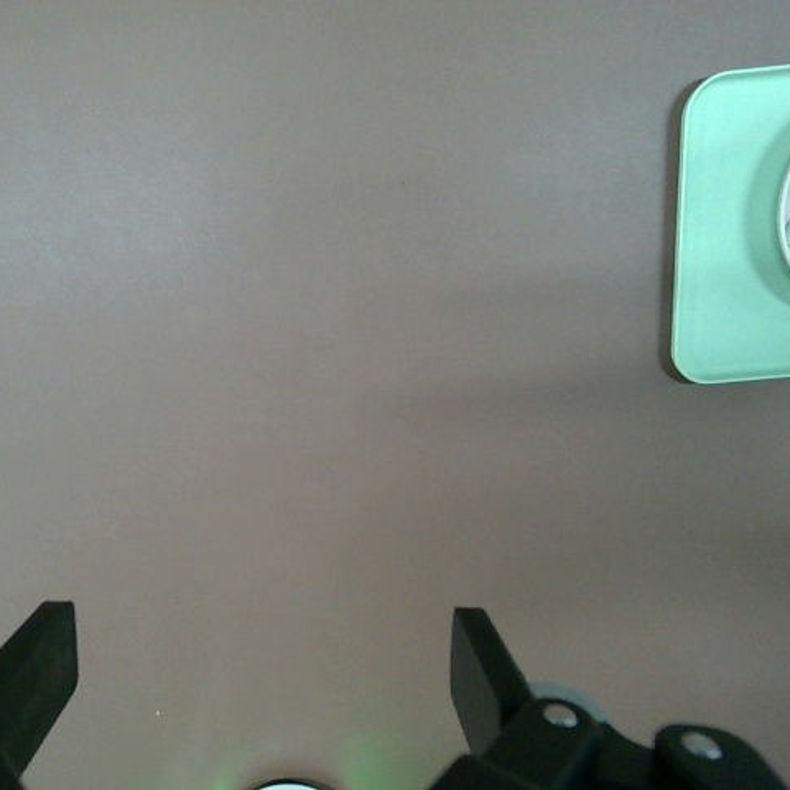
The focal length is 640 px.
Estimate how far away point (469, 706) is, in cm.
13.3
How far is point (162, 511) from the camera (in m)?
0.628
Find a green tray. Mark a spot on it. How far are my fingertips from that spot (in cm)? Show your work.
Where the fingertips would meet: pixel (264, 643), depth ≈ 16.4 cm
Green tray: pixel (748, 321), depth ≈ 57.5 cm
Forward = object depth - fingertip depth = 57.5 - 16.4 = 41.1 cm
Right of the fingertips ≈ 41.3 cm
Down from the fingertips ≈ -13.5 cm
Total distance = √(forward² + right² + down²) = √(41.1² + 41.3² + (-13.5)²) = 59.8 cm
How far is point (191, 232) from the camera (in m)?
0.569
